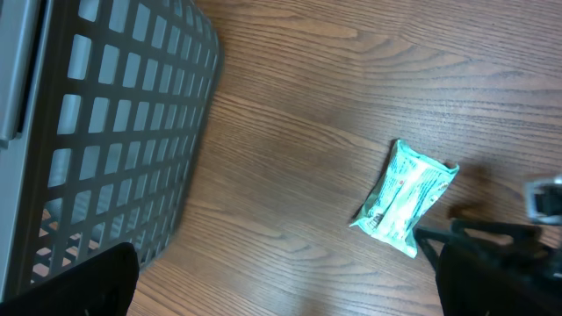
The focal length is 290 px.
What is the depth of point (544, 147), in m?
0.32
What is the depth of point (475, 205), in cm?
34.0
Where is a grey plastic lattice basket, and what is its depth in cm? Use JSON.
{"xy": [118, 86], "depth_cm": 20.9}
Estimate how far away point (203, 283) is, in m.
0.45
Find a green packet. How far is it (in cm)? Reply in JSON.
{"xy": [416, 179], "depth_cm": 33.9}
